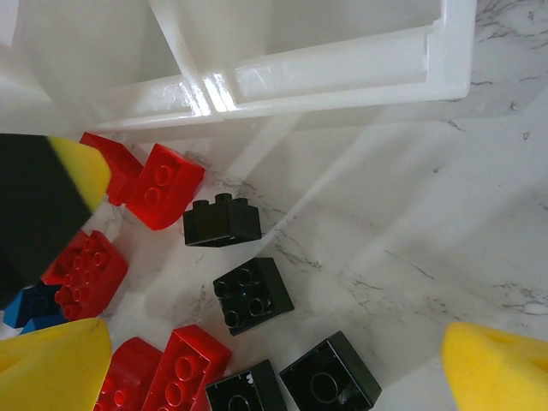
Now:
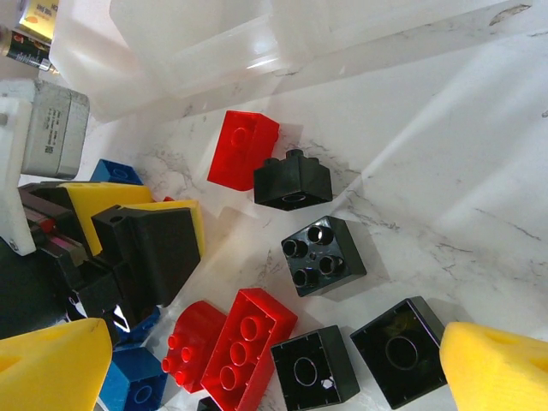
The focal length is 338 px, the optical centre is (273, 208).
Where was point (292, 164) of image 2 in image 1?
[221, 210]
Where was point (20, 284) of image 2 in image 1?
out of view
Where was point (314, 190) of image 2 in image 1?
[243, 232]
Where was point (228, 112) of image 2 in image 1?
[154, 146]
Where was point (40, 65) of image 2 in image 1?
out of view
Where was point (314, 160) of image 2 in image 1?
[243, 201]
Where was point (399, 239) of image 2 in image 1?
[321, 277]
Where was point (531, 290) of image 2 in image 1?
[428, 322]
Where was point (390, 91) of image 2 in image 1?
[311, 137]
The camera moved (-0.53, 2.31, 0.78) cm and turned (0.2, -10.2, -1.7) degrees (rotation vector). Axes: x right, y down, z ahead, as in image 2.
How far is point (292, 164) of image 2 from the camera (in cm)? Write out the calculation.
Match in image 1: (221, 210)
Lens distortion: small
Corrected for the turn = (221, 210) rotated by (-0.2, 10.2, 1.7) degrees = (282, 211)
Shift in y = 211 − 164 = 47 px
Pixels from centre = 211 − 208 = 3 px
Depth = (focal length × move down − pixels from centre × move ahead) / shift = (338 × 2.31 − 3 × 0.78) / 47 = (780.78 − 2.34) / 47 = 778.44 / 47 = 16.6 cm
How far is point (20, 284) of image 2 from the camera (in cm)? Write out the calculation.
Match in image 1: out of view, so can't triangulate
Estimated depth ≈ 15.3 cm
